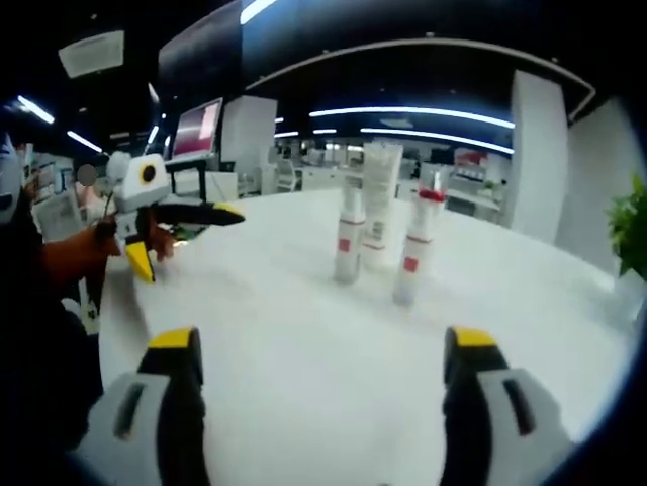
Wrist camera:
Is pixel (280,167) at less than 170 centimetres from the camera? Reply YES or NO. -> NO
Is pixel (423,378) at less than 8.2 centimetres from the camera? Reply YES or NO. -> NO
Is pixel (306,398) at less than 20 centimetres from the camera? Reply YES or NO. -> YES
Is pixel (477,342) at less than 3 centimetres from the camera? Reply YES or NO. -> NO
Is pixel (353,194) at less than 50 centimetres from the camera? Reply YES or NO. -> YES
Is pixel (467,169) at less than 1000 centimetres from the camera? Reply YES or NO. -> YES
